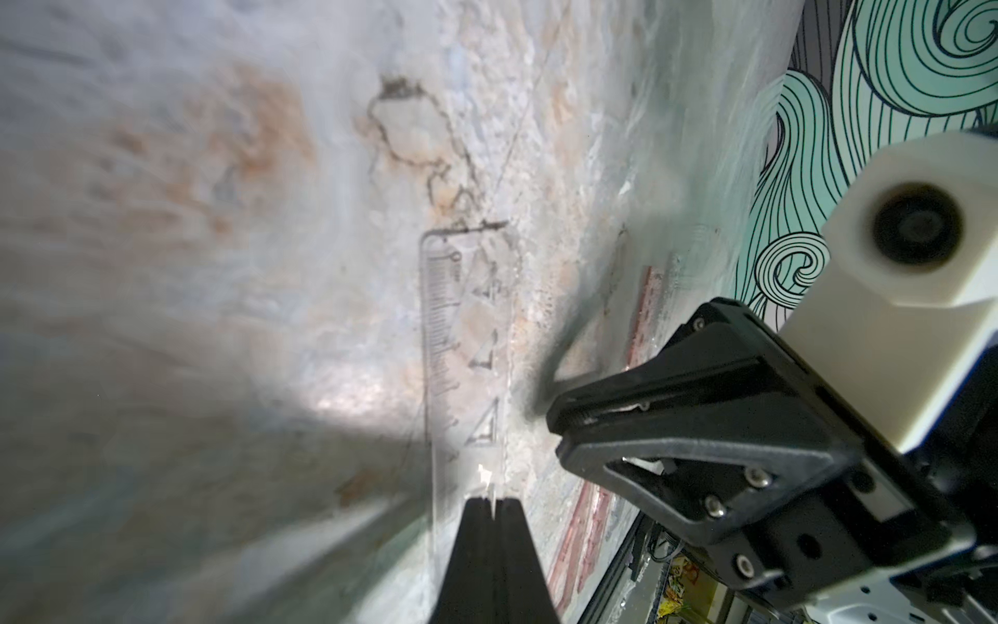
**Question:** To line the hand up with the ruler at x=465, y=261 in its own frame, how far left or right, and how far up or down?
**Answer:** left: 0.6 centimeters, then up: 6.1 centimeters

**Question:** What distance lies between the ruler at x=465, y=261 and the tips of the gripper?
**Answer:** approx 6.4 centimeters

